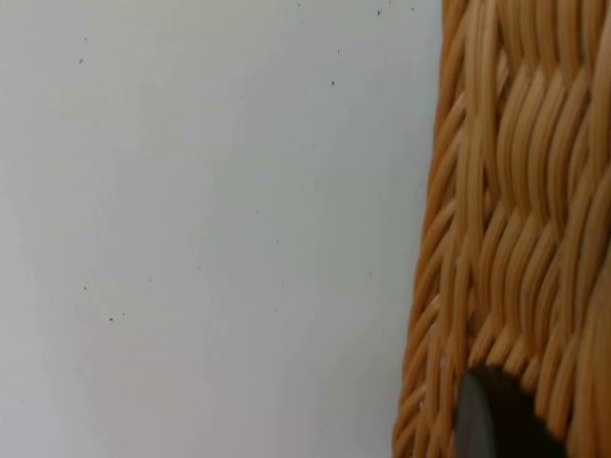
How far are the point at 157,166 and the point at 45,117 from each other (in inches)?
1.53

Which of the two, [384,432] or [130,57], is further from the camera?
[384,432]

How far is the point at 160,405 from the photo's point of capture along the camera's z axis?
0.743 ft

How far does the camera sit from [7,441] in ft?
0.667

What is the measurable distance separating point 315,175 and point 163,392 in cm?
10.5

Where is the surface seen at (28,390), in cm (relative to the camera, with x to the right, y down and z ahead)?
(-9.7, 5.2, 20.4)

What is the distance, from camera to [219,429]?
24.0cm

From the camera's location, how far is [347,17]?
0.235m

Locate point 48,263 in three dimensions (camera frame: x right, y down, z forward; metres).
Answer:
(-0.088, 0.008, 0.200)

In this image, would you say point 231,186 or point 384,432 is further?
point 384,432

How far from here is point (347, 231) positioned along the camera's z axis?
0.829 ft

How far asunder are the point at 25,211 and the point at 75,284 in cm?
3.0

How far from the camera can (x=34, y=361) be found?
0.203m

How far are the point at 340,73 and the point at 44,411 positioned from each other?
0.554ft

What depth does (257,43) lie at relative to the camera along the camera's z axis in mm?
221

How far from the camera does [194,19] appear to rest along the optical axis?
209 mm

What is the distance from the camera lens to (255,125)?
0.740 feet

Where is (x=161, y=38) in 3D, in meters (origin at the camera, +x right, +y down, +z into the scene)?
(-0.051, -0.070, 0.205)

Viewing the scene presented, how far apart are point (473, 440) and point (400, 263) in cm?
16.2

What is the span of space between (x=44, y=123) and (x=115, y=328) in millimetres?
75

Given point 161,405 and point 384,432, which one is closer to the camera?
point 161,405
